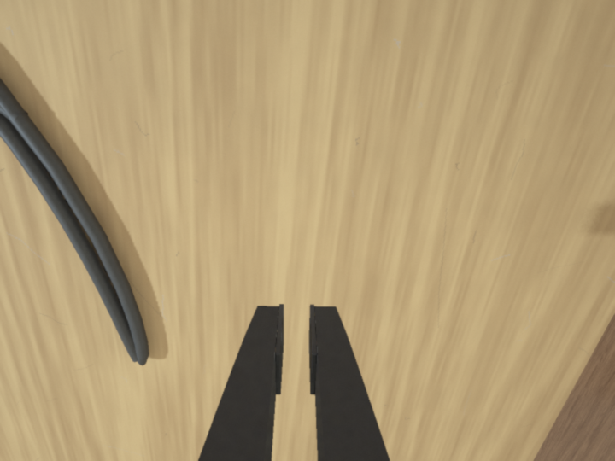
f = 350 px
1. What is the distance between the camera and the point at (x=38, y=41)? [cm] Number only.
13.7
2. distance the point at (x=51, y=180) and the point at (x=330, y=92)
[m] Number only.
0.131
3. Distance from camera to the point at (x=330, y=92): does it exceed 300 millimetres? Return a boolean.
false
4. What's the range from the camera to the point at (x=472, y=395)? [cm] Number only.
21.9
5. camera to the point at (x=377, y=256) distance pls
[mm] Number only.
178
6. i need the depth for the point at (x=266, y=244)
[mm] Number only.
175
